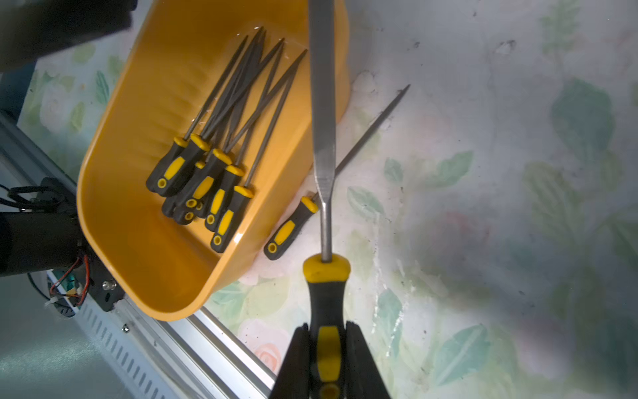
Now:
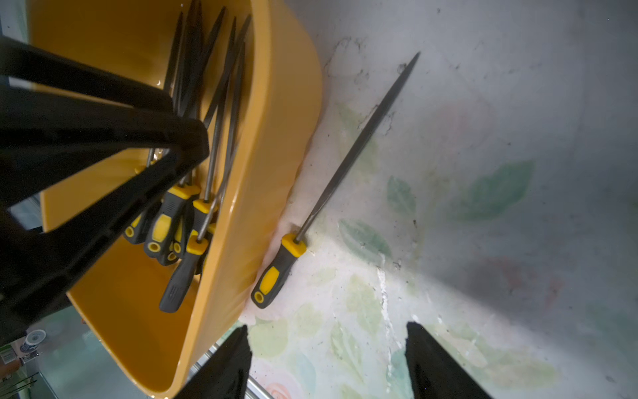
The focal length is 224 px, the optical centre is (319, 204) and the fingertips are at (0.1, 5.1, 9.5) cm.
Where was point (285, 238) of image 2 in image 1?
[305, 197]
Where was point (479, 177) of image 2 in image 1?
[443, 159]
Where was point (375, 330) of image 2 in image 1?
[367, 275]
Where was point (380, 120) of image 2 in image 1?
[383, 121]
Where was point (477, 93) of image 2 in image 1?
[441, 110]
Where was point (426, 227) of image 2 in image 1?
[409, 192]
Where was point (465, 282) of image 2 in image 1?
[434, 231]
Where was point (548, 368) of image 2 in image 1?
[486, 291]
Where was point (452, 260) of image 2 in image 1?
[425, 215]
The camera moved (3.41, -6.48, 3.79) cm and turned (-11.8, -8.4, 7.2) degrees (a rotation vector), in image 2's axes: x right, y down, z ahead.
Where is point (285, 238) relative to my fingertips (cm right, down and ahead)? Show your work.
In image 1: (305, 197)
Lens distortion: small
With the camera's turn undone = (305, 197) rotated by (11.8, 8.4, -7.2) degrees = (334, 150)
Shift in y = 150 - 238 = -88 px
Pixels from centre = 150 - 204 = -54 px
Depth = (focal length × move down - pixels from centre × move ahead) / shift = (224 × (-6.48) - (-54) × 3.79) / (-88) = (-1451.52 - (-204.66)) / (-88) = -1246.86 / (-88) = 14.2 cm
Right of the camera = (x - centre x) × depth / focal length = (285 - 319) × 14.2 / 224 = -2.2 cm
Down from the camera = (y - centre y) × depth / focal length = (238 - 204) × 14.2 / 224 = 2.2 cm
From the fingertips = (right, down, depth) - fingertips = (-2.2, 2.2, 14.2) - (0.1, 5.1, 9.5) = (-2.3, -2.9, 4.7) cm
If I closed now, would that point be between the fingertips? no
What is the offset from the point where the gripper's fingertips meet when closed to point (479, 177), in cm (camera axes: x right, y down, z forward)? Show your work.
In image 1: (443, 159)
Lens distortion: small
With the camera's turn undone = (443, 159) rotated by (11.8, 8.4, -7.2) degrees = (491, 80)
Shift in y = 80 - 177 = -97 px
Pixels from centre = 80 - 204 = -124 px
Depth = (focal length × move down - pixels from centre × move ahead) / shift = (224 × (-6.48) - (-124) × 3.79) / (-97) = (-1451.52 - (-469.96)) / (-97) = -981.56 / (-97) = 10.1 cm
Right of the camera = (x - centre x) × depth / focal length = (479 - 319) × 10.1 / 224 = 7.2 cm
Down from the camera = (y - centre y) × depth / focal length = (177 - 204) × 10.1 / 224 = -1.2 cm
From the fingertips = (right, down, depth) - fingertips = (7.2, -1.2, 10.1) - (0.1, 5.1, 9.5) = (7.1, -6.3, 0.6) cm
If I closed now, would that point be between the fingertips? no
